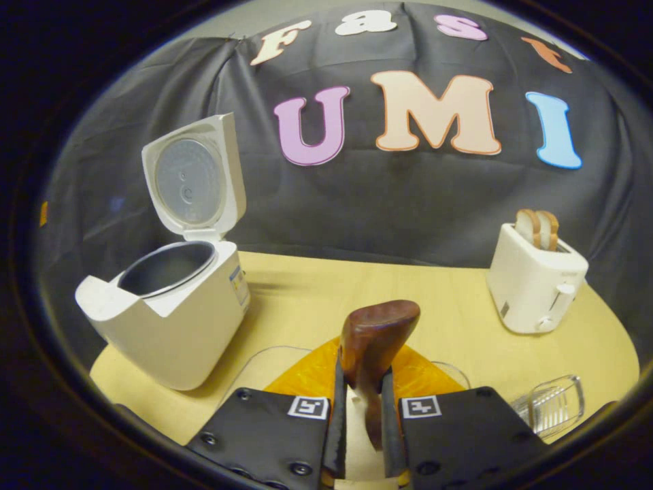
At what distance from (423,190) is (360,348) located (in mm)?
578

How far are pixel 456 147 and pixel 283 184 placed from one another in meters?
0.534

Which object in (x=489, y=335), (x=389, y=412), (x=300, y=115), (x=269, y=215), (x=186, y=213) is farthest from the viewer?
(x=269, y=215)

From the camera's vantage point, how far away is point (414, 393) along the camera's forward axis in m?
0.070

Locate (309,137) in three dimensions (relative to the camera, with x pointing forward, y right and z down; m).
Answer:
(0.595, -0.067, -0.373)

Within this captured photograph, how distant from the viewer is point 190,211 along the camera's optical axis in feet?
1.137

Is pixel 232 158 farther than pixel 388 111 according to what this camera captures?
No

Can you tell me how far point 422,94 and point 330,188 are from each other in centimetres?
44.1

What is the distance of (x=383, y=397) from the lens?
7.0cm

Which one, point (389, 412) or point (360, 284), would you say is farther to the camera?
point (360, 284)

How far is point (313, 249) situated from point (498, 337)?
62.2cm

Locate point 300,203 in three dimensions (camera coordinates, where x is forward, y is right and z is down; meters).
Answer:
(0.698, -0.088, -0.153)

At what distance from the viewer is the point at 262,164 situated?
651 millimetres

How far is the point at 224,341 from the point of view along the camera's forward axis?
11.13 inches

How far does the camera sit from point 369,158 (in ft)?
1.890

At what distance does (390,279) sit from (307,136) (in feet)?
1.735

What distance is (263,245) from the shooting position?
2.501ft

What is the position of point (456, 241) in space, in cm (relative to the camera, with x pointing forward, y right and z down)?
(55.5, 37.7, -1.4)

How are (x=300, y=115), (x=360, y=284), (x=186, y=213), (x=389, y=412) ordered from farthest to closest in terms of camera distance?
(x=300, y=115) > (x=360, y=284) > (x=186, y=213) > (x=389, y=412)

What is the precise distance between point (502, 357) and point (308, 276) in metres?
0.462

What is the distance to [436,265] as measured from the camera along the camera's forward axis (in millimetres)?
609

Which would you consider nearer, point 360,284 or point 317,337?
point 317,337

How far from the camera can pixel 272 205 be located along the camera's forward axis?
0.704 meters
